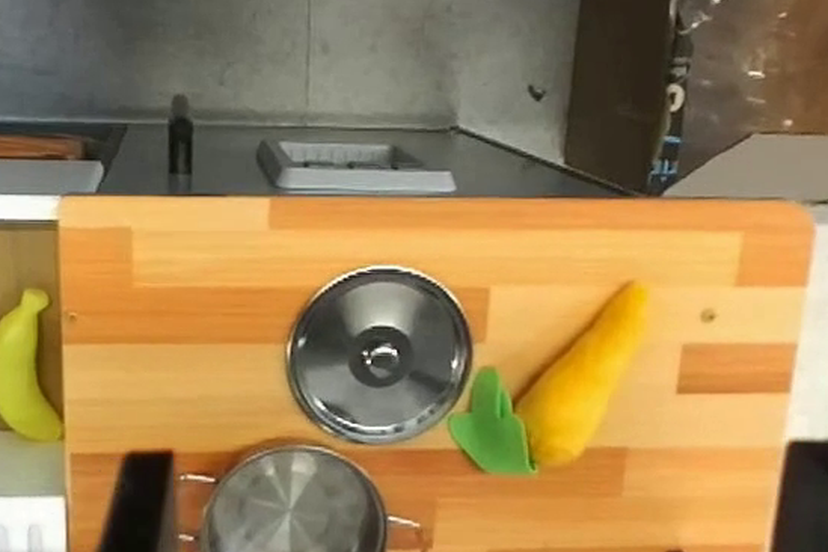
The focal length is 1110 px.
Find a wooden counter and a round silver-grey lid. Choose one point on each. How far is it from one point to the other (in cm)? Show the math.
Wooden counter: at (189, 251), depth ~ 56.2 cm
Round silver-grey lid: at (380, 352), depth ~ 58.3 cm
Offset across the image ~ 11.1 cm
Depth offset = 58.3 - 56.2 = 2.1 cm
Total distance = sqrt(offset across the image**2 + depth offset**2) = sqrt(11.1**2 + 2.1**2) = 11.3 cm
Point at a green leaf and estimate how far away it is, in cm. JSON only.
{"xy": [490, 430], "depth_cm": 59.1}
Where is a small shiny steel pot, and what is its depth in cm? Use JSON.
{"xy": [297, 530], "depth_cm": 60.7}
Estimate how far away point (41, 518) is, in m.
0.600
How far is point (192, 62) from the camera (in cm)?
110.7
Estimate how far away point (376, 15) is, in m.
1.108
